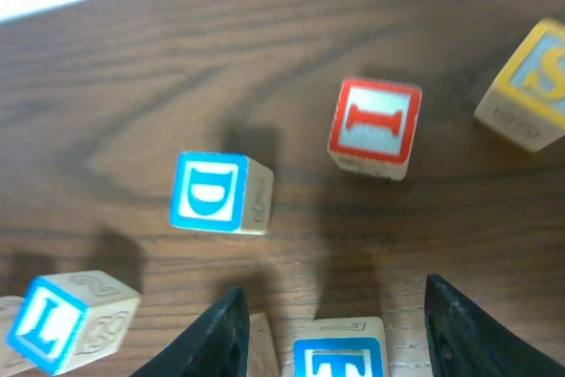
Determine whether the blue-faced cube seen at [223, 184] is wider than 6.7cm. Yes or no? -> No
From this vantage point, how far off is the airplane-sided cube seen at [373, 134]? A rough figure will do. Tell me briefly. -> Estimated at 12cm.
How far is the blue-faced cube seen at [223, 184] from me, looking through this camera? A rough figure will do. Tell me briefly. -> About 13cm from the camera.
